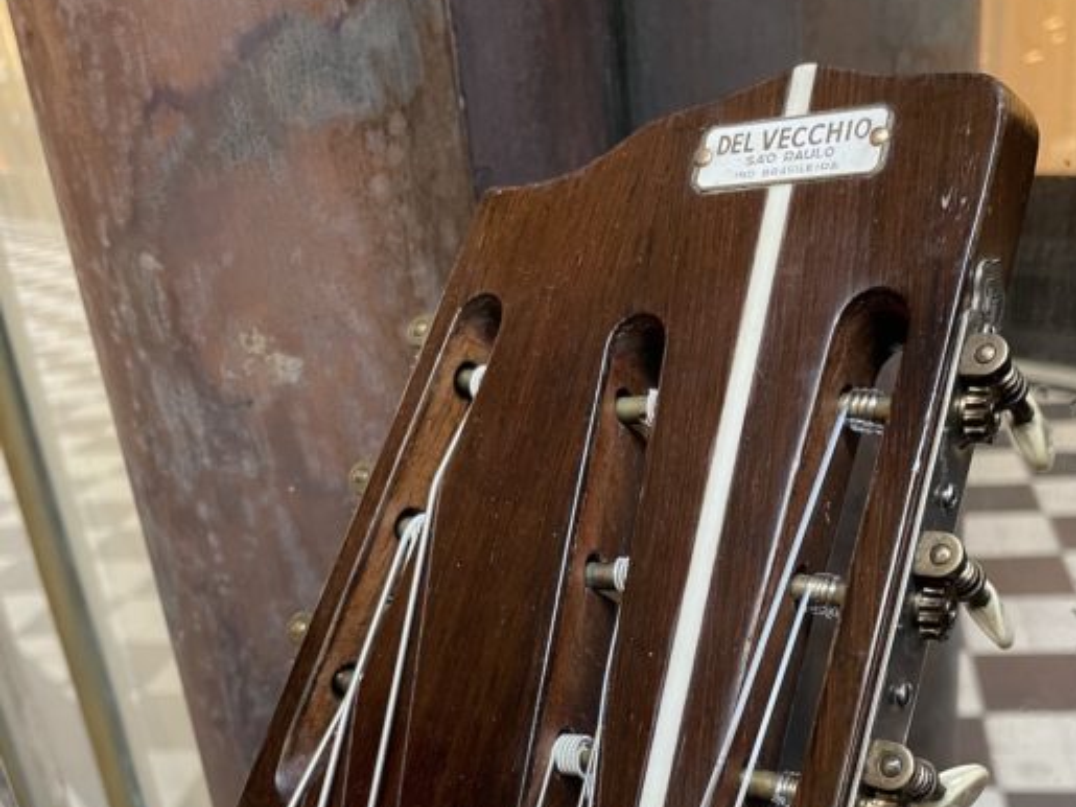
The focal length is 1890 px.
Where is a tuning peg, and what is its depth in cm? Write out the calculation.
Location: (999, 400)
Endpoints: (968, 339), (1041, 473)
Size in the image = √((1041 - 968)² + (473 - 339)²) = 153 px
Physical size ≈ 2.4 cm
Distance from the camera = focal length × physical size / size in the image = 1890 × 2.4 / 153 = 29.6 cm
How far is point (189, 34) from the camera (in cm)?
39.1
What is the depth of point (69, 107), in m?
0.413
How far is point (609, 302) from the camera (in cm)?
34.2
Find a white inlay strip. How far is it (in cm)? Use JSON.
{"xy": [696, 598], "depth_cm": 32.5}
